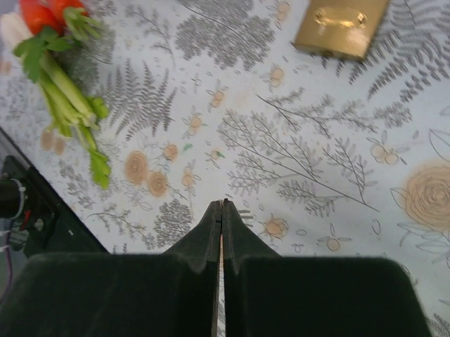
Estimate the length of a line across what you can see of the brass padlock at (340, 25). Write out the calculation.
Physical size ≈ 5.5 cm
Edges: (303, 21), (376, 30)
Apparent size = sqrt((376 - 303)^2 + (30 - 21)^2) = 74 px
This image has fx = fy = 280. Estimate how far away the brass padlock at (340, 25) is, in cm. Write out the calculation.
Distance = focal length * physical size / apparent size = 280 * 5.5 / 74 = 20.8 cm
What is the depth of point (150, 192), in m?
0.31
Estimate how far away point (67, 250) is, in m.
0.40
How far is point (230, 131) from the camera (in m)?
0.26
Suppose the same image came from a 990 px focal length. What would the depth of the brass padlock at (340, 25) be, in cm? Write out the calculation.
Distance = focal length * physical size / apparent size = 990 * 5.5 / 74 = 73.6 cm
